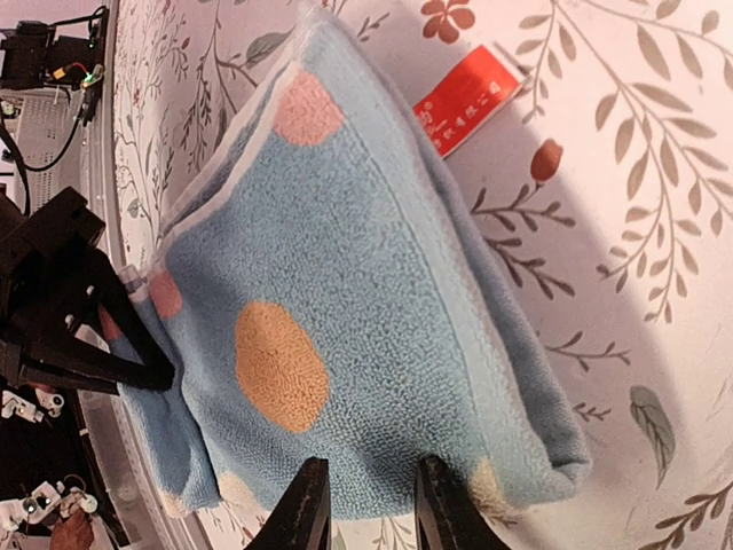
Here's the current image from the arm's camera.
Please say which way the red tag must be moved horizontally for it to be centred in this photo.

left

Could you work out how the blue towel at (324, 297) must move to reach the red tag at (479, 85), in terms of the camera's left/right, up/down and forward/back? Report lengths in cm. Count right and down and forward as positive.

+3.8, -5.1, -2.0

